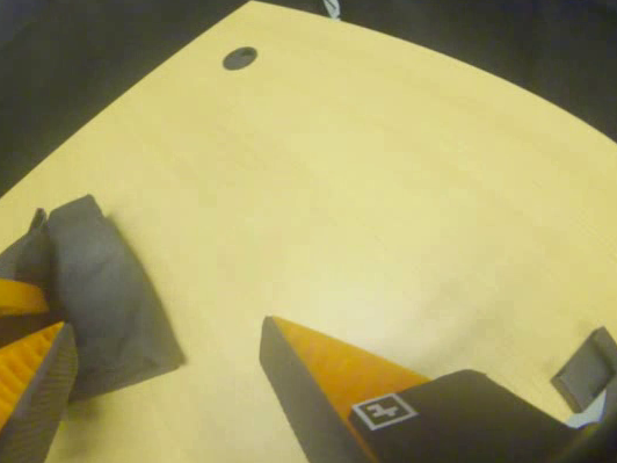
need distance the spot at (325,40) to the pale wood-grain table near (382,186)
Report lengths in meters.
0.275 meters or so.

Between the pale wood-grain table near (382,186) and the spot at (49,188), which is further from where the shot was taken?
Looks like the spot at (49,188).

Which of the spot at (152,147) and the spot at (358,189) is at the greater distance from the camera?
The spot at (152,147) is further.

